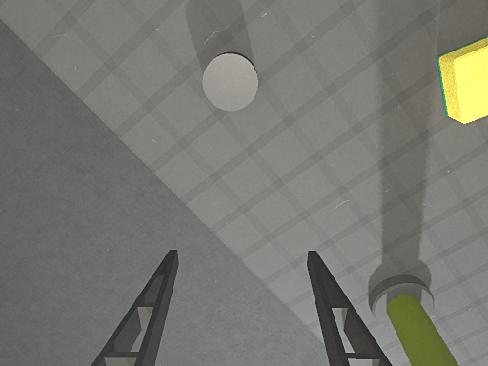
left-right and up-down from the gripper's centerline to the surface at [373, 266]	0.19m right, 0.26m down.
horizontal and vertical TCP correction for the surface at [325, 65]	0.09m right, 0.02m up.
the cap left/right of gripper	Left.
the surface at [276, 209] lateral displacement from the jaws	0.04m right.
